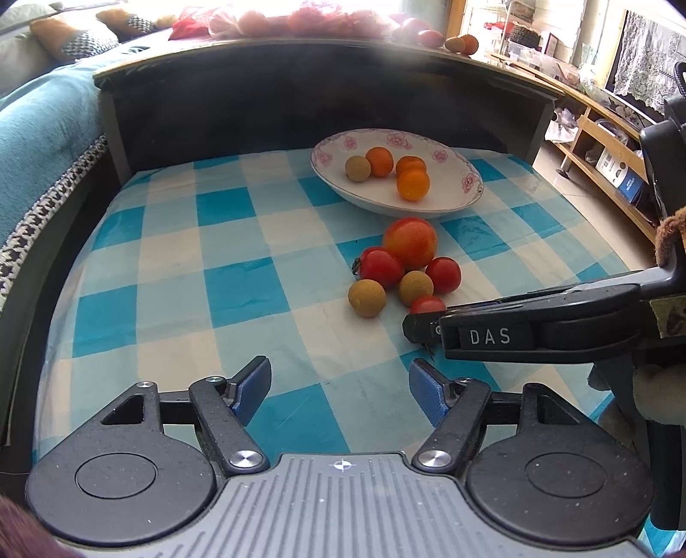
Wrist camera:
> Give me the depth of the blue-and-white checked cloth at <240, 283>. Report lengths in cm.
23.4
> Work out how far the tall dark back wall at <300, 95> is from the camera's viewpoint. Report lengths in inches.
12.6
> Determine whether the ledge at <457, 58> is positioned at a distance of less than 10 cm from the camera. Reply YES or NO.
NO
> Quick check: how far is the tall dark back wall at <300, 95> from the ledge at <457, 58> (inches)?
7.9
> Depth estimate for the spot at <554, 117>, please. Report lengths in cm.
109.6
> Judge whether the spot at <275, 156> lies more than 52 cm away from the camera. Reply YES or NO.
NO
